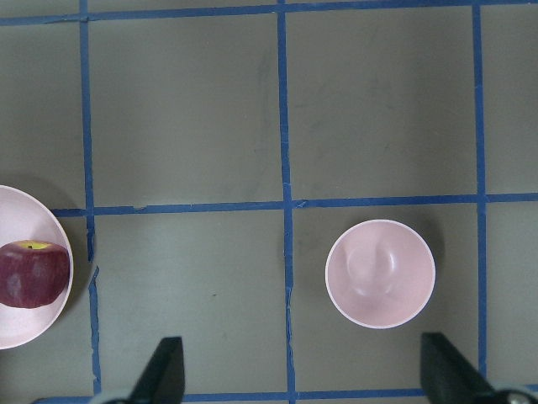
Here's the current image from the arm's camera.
Based on this wrist cam shot, is the apple left of where the TCP is now? -> yep
How far is the apple beyond where the jaws currently end, along the gripper axis? Reply in plain English. -> Moving straight along its axis, the tool tip reaches the level of the apple after 24.2 cm.
